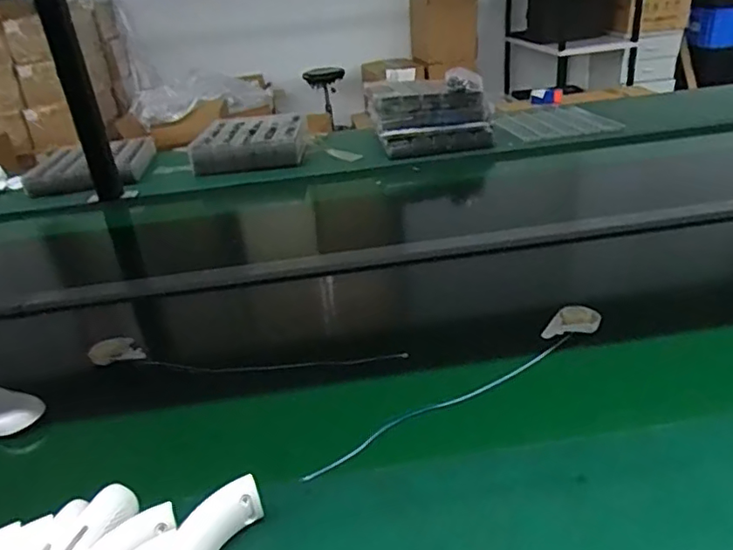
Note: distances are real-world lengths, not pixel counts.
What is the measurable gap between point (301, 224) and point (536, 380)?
40.33 inches

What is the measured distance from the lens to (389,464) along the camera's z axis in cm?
49.6

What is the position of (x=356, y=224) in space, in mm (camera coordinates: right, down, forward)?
(-27, -137, 1569)

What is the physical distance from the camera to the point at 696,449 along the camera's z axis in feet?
1.538

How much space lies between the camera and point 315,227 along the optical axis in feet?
5.021

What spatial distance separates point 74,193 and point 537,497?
4.191 feet

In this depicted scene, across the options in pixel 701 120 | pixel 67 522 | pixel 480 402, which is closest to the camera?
pixel 67 522

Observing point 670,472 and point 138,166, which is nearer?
point 670,472

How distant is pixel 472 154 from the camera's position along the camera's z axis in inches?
52.81

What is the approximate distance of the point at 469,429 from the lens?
517mm

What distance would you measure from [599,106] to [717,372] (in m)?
1.753

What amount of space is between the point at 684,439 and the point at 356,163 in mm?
1028

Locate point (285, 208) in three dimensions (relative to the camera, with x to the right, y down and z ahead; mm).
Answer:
(-203, -168, 1445)

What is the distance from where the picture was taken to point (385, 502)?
45.7 centimetres

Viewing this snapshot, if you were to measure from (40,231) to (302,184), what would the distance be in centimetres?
64.2

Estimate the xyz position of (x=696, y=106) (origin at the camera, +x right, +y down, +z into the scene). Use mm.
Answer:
(1233, -630, 2143)

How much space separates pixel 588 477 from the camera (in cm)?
45.4

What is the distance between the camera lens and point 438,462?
0.487 m

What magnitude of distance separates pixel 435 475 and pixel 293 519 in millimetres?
120

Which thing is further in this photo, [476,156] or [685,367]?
[476,156]

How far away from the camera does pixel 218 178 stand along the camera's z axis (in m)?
1.327

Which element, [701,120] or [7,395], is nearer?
[7,395]

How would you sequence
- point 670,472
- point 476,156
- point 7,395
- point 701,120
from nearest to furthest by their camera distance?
point 670,472 → point 7,395 → point 476,156 → point 701,120
